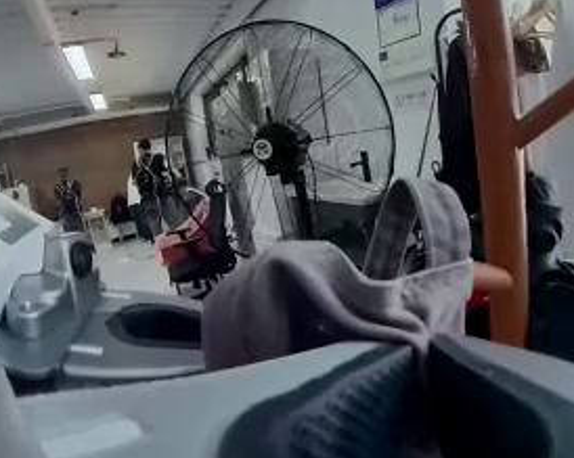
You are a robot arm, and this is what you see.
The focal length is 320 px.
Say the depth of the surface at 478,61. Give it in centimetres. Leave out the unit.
15.7
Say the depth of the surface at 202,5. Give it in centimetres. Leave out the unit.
289.2
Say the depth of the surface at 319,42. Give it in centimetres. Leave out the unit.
82.0
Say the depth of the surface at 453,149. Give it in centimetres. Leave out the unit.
88.6
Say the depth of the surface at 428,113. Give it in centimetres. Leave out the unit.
125.6
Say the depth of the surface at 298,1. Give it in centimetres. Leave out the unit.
199.0
